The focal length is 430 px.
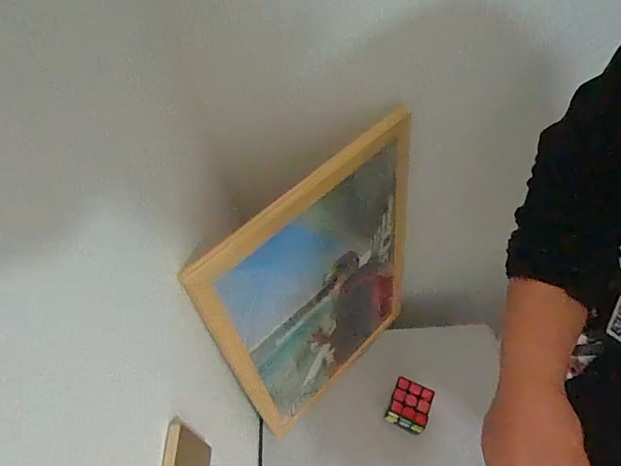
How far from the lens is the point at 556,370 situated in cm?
36.5

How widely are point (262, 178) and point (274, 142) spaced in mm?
63

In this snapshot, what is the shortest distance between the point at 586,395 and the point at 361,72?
44.4 centimetres

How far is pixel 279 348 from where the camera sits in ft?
1.666

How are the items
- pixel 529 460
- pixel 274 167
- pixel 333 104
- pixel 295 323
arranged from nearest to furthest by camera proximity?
1. pixel 529 460
2. pixel 295 323
3. pixel 333 104
4. pixel 274 167

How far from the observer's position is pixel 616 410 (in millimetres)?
446

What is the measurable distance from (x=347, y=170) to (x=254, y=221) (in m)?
0.112

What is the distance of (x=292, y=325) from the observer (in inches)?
20.09

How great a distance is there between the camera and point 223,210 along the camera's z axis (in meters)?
0.651

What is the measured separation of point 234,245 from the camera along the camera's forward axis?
36.4 cm

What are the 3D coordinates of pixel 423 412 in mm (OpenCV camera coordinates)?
(159, 253, 605)

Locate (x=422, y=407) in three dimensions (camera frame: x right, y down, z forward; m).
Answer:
(0.159, 0.247, 0.609)

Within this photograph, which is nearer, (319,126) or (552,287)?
(552,287)

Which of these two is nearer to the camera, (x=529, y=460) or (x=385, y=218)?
(x=529, y=460)

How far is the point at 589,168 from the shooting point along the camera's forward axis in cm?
38.2

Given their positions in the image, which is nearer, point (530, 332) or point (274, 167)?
point (530, 332)

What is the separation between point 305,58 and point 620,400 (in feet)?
1.632

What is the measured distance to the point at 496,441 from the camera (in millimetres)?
370

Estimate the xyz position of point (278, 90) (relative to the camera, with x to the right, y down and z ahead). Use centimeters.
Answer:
(-4.0, -17.6, 53.1)

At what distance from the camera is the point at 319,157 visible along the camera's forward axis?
644 millimetres

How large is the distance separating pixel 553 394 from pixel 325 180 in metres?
0.271

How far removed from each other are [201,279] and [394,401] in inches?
15.55

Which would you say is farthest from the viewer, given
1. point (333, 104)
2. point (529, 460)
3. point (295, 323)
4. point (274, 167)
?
point (274, 167)
